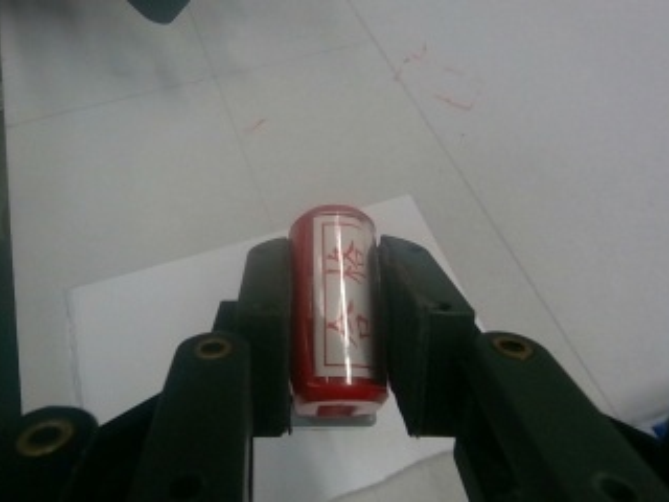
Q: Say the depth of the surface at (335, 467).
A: 15.2 cm
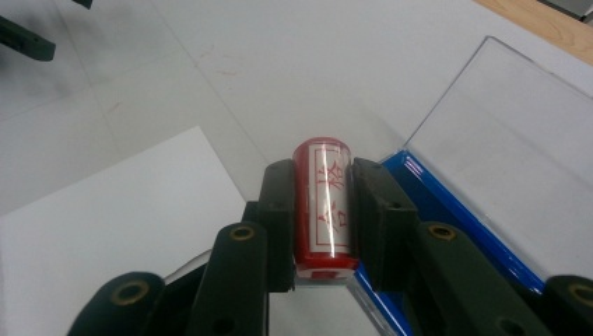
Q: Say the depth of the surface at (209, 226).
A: 20.1 cm
